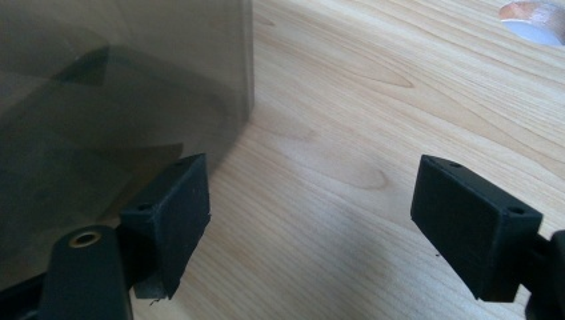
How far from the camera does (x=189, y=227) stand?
83mm

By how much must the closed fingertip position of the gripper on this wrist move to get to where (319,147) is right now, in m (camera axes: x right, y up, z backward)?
(0.009, 0.013, -0.031)

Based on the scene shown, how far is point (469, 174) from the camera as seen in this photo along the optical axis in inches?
3.22

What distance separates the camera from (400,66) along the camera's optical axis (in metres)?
0.171

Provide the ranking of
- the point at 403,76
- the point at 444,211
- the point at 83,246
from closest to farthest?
the point at 83,246 < the point at 444,211 < the point at 403,76

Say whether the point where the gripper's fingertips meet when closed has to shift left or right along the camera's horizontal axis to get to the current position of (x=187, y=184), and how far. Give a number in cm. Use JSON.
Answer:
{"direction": "left", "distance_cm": 3.5}

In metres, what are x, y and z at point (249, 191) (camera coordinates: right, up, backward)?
(-0.015, -0.014, -0.132)

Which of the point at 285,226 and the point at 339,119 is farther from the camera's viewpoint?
the point at 339,119

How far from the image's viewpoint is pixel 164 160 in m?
0.133

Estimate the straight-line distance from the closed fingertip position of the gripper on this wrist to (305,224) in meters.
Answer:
0.024

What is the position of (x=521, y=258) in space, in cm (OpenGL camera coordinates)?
(5.5, -2.3, -6.6)

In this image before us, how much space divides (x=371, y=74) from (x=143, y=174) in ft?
0.434

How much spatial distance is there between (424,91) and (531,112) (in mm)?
54

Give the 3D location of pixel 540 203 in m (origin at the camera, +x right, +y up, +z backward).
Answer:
(0.112, -0.019, -0.125)

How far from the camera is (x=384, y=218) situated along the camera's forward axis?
0.124 meters

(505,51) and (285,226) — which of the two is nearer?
(285,226)

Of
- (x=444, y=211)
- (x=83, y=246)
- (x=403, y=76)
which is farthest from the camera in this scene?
(x=403, y=76)

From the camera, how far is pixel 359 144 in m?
0.143

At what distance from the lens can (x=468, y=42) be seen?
0.589 feet

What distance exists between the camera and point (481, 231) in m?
0.070

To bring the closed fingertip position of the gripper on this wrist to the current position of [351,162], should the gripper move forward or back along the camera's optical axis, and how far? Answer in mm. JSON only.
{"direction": "forward", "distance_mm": 26}

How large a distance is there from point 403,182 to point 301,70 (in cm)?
8.6

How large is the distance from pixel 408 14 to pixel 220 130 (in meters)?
0.152

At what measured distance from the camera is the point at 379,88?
0.162m

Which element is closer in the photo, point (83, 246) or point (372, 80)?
point (83, 246)

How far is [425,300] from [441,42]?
6.04 inches

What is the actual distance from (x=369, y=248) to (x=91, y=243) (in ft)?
0.316
